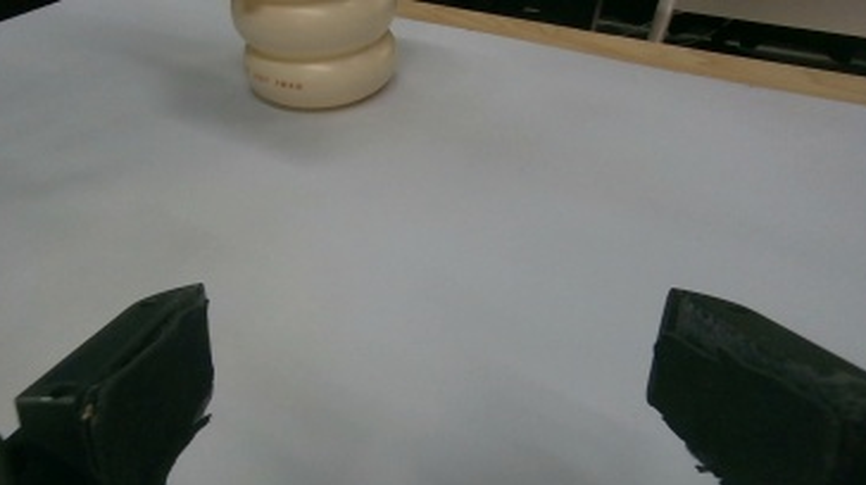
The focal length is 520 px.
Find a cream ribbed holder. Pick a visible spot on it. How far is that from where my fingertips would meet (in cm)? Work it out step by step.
Where the fingertips would meet: pixel (418, 315), depth ≈ 11.2 cm
Cream ribbed holder: pixel (319, 41), depth ≈ 29.4 cm
Forward = object depth - fingertip depth = 29.4 - 11.2 = 18.2 cm
Right of the fingertips ≈ -4.1 cm
Down from the fingertips ≈ -14.5 cm
Straight-line distance = sqrt(forward^2 + right^2 + down^2) = sqrt(18.2^2 + (-4.1)^2 + (-14.5)^2) = 23.6 cm
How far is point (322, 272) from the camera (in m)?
0.227
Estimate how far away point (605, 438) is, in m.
0.167
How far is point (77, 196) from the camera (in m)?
0.276
